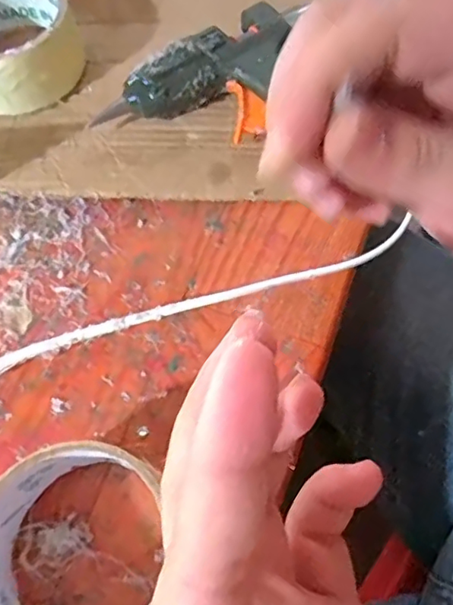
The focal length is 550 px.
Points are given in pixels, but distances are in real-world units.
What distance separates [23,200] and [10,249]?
0.031 meters

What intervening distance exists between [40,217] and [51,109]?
74mm

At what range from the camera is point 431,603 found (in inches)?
15.17

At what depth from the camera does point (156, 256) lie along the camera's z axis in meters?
0.310

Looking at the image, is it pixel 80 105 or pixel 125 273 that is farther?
pixel 80 105

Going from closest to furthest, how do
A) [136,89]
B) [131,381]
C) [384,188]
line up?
[384,188], [131,381], [136,89]

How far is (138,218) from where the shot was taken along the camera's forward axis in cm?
31.9

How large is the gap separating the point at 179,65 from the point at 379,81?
22.2 cm

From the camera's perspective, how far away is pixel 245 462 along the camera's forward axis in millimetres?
107

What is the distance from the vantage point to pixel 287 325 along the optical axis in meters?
0.290

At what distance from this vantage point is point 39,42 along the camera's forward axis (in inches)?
12.07

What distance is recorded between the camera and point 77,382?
0.290 metres

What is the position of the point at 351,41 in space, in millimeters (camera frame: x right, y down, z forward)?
(28, -58, 116)

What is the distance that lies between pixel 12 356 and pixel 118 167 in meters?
0.121

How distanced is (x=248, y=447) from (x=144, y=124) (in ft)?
0.888

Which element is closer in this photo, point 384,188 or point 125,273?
point 384,188

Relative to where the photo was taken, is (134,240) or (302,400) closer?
(302,400)

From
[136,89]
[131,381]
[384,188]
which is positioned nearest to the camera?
[384,188]

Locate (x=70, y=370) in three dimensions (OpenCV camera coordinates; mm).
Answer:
(-80, 34, 292)

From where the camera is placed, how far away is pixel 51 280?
1.013 feet

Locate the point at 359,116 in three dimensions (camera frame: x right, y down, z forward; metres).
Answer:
(0.031, -0.043, 0.122)

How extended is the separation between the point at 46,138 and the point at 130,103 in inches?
2.22

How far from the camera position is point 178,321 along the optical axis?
295 mm
